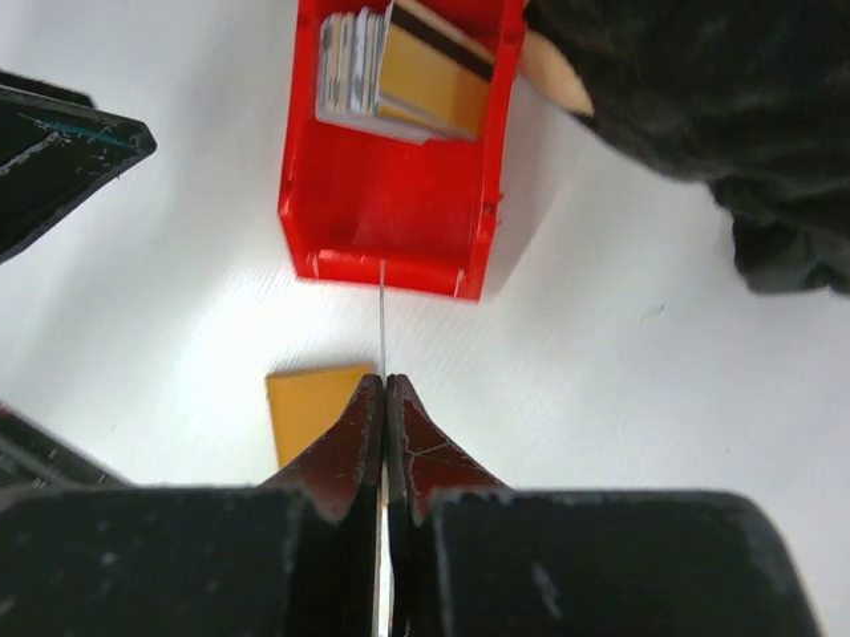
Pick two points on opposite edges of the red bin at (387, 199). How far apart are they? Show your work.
Physical size ≈ 11.8 cm
Opposite edges: (287, 129), (503, 151)
Apparent size = √((503 - 287)² + (151 - 129)²) = 217 px
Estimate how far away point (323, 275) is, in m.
0.366
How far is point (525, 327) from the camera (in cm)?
38.8
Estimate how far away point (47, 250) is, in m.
0.429
